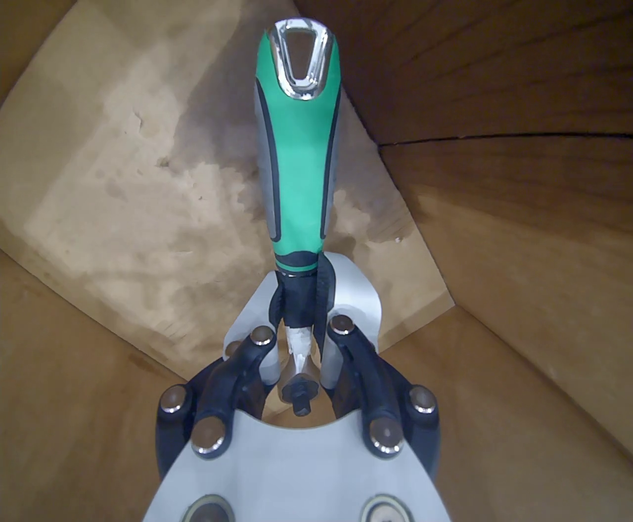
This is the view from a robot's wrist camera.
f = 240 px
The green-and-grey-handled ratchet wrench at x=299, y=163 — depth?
approx. 8 centimeters
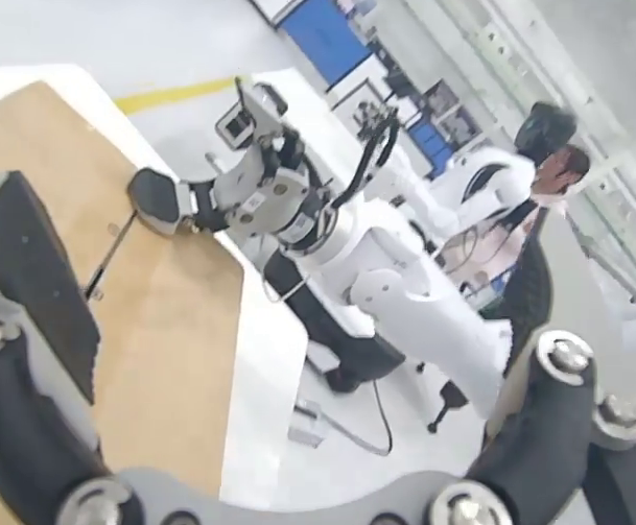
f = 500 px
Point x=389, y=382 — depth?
approx. 293 centimeters
